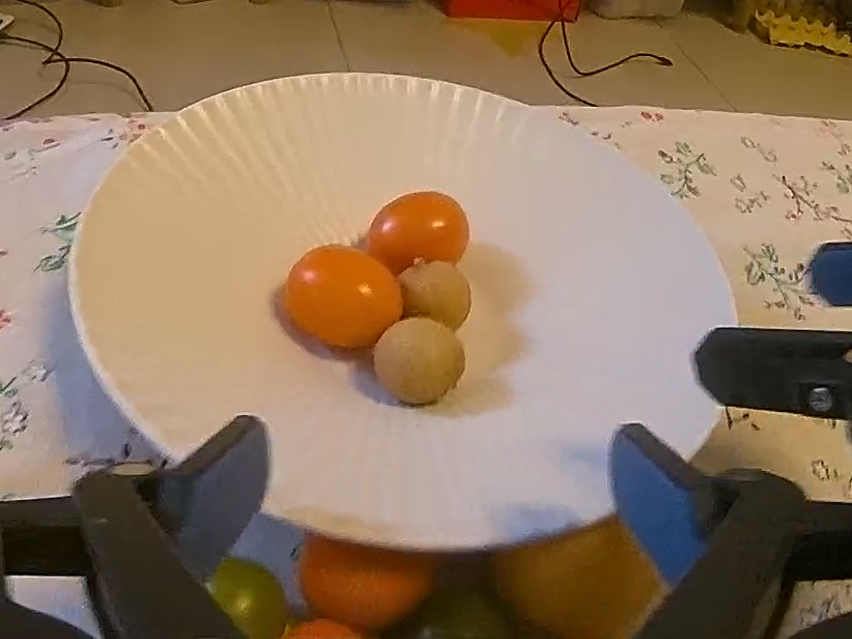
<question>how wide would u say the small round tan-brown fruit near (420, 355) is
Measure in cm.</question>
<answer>2.5 centimetres.</answer>
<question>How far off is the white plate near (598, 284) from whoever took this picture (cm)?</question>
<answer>27.0 centimetres.</answer>
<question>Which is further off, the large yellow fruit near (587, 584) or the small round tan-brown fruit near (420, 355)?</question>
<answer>The small round tan-brown fruit.</answer>
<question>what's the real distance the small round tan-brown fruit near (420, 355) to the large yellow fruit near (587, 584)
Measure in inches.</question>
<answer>3.2 inches.</answer>
